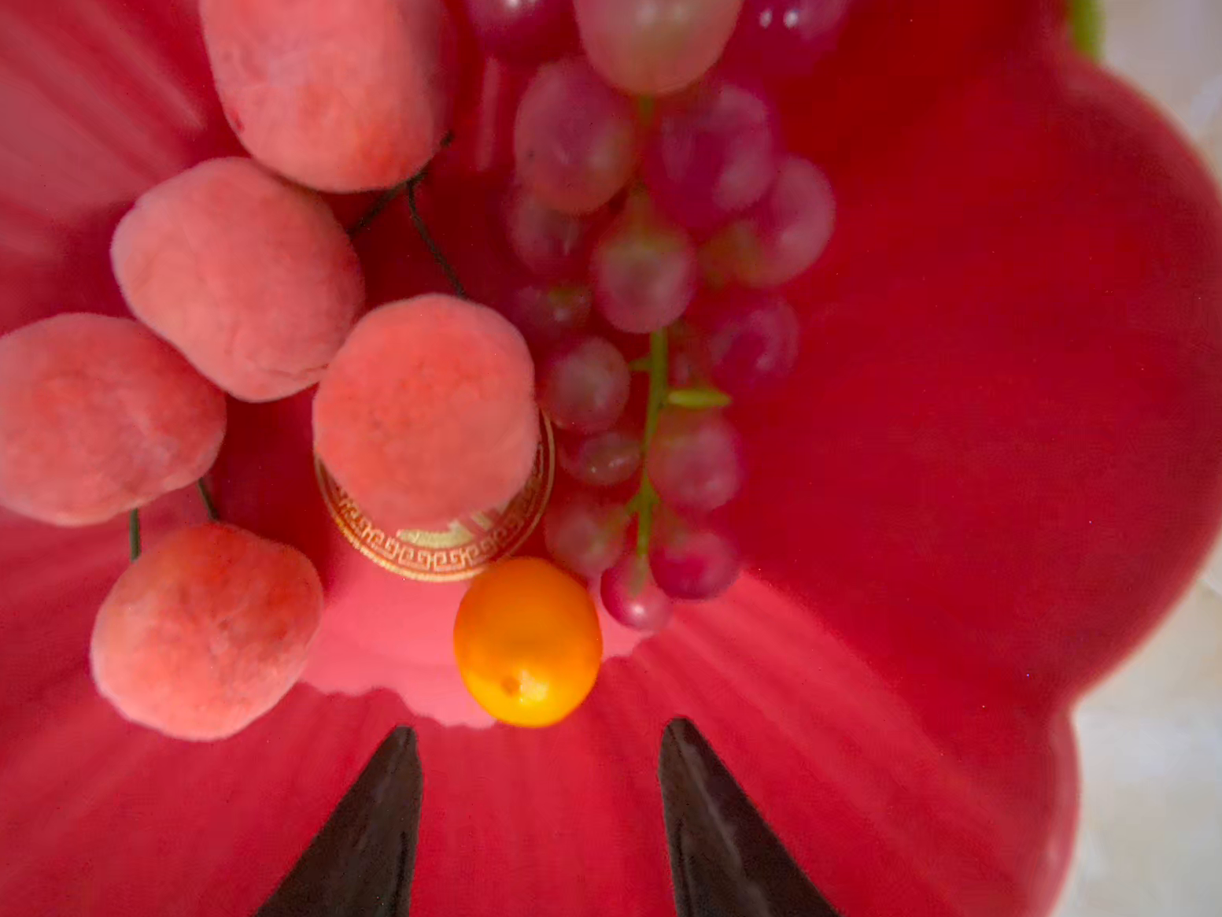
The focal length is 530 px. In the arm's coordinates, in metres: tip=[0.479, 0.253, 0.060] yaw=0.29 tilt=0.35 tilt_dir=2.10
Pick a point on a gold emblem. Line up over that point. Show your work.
Gold emblem: pixel (444, 549)
Where the gripper would land: (541, 706)
Offset right in the image ≈ -0.027 m
Offset up in the image ≈ 0.022 m
Image right, in the arm's axes = (cos(yaw), sin(yaw)) = (cos(0.29), sin(0.29)) = (0.958, 0.286)
Image up, in the arm's axes = (-sin(yaw), cos(yaw)) = (-0.286, 0.958)
Move = offset right · image right + offset up · image up = -0.027 · (0.958, 0.286) + 0.022 · (-0.286, 0.958) = (-0.032, 0.013) m
Target = tip + move = (0.479, 0.253) + (-0.032, 0.013) = (0.447, 0.266) m
Distance to move = √((-0.032)² + 0.013²) = 0.035 m
Lined up before moving (within 0.02 m)? 0.035 ≥ 0.02, so no
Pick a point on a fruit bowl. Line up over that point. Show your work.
Fruit bowl: pixel (989, 409)
Where the gripper would land: (541, 706)
Offset right in the image ≈ 0.074 m
Offset up in the image ≈ 0.057 m
Image right, in the arm's axes = (cos(yaw), sin(yaw)) = (cos(0.29), sin(0.29)) = (0.958, 0.286)
Image up, in the arm's axes = (-sin(yaw), cos(yaw)) = (-0.286, 0.958)
Move = offset right · image right + offset up · image up = 0.074 · (0.958, 0.286) + 0.057 · (-0.286, 0.958) = (0.055, 0.076) m
Target = tip + move = (0.479, 0.253) + (0.055, 0.076) = (0.534, 0.329) m
Distance to move = √(0.055² + 0.076²) = 0.094 m
Lined up before moving (within 0.02 m)? 0.094 ≥ 0.02, so no
